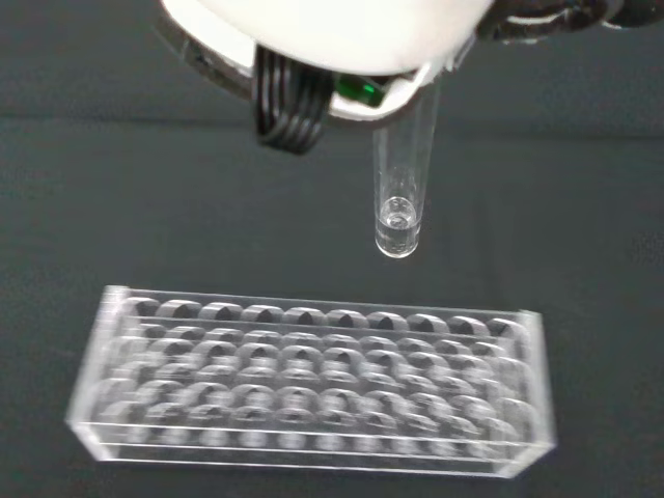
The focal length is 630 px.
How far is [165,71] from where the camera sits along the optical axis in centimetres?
57.1

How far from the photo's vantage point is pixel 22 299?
1.445 ft

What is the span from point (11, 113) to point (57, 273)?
167mm

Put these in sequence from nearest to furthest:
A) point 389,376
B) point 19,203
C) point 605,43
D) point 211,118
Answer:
point 389,376
point 19,203
point 211,118
point 605,43

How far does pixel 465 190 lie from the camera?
52.7cm

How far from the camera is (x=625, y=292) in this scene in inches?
19.09

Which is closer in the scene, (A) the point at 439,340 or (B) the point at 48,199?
(A) the point at 439,340

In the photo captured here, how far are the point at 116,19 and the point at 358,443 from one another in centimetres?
45.3

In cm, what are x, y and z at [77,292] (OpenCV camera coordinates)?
(-18.0, 3.0, 44.7)

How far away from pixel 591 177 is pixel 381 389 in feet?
0.894

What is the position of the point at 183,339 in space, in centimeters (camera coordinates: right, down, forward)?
(-10.2, 6.1, 42.9)

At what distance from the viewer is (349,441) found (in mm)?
402

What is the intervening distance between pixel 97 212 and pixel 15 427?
0.546 ft

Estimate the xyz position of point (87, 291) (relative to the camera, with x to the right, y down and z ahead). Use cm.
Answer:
(-17.4, 2.9, 44.8)

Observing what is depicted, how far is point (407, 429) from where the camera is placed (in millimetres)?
411

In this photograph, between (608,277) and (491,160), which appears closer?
(608,277)

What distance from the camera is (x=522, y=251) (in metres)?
0.498

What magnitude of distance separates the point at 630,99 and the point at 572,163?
0.112m

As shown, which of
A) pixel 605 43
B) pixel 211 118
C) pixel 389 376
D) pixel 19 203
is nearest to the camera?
pixel 389 376

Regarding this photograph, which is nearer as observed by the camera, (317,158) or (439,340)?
(439,340)

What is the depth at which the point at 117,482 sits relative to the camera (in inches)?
15.01

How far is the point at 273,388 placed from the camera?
0.418m

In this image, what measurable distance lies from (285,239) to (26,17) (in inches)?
13.52
